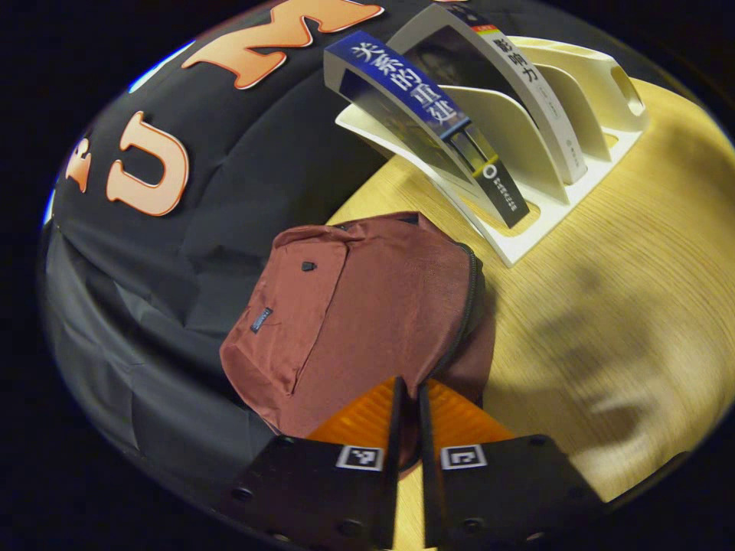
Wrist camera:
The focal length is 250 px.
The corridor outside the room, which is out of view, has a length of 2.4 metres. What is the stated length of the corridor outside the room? 2.4 metres
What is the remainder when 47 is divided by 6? The remainder is 5.
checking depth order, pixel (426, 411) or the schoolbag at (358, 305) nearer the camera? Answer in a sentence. Pixel (426, 411) is the nearer one.
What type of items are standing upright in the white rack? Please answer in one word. Books
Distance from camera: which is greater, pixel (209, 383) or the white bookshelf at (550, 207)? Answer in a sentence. The more distant is pixel (209, 383).
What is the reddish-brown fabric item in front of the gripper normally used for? It is normally used for carrying personal belongings.
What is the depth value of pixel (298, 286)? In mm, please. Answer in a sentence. It's 326 mm away.
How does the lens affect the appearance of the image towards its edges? The wide-angle lens curves the scene and leaves the corners dark.
